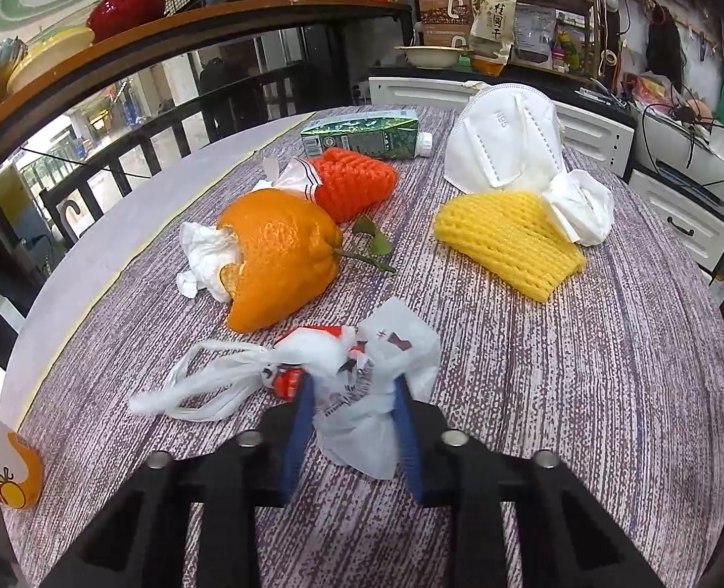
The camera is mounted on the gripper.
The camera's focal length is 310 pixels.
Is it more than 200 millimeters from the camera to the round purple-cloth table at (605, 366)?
no
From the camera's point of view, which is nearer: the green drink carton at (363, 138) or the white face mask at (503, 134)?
The white face mask, it seems.
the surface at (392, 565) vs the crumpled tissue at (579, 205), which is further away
The crumpled tissue at (579, 205) is more distant.
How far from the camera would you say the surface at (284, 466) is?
The camera is 7 centimeters from the surface at (284, 466).
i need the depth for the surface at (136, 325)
It's 18 centimeters away.
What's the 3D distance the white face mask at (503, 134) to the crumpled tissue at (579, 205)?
I'd say 8 centimeters.
